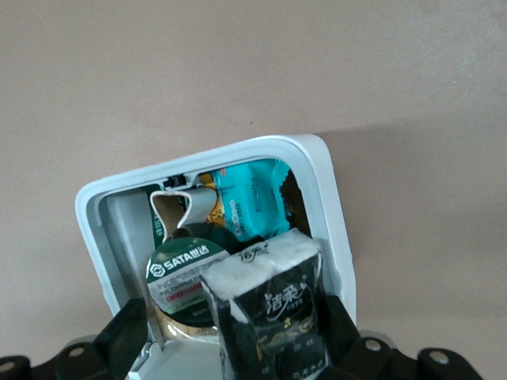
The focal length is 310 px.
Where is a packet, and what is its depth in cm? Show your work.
Position in the image: (264, 292)
Endpoints: (211, 308), (319, 303)
Apparent span = √((319 − 211)² + (308 − 303)²) = 108 px
Real span ≈ 5.0 cm
Depth = focal length × real span / apparent span = 310 × 5.0 / 108 = 14.4 cm
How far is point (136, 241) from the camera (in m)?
0.21
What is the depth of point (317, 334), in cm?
14.4
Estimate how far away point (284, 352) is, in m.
0.14
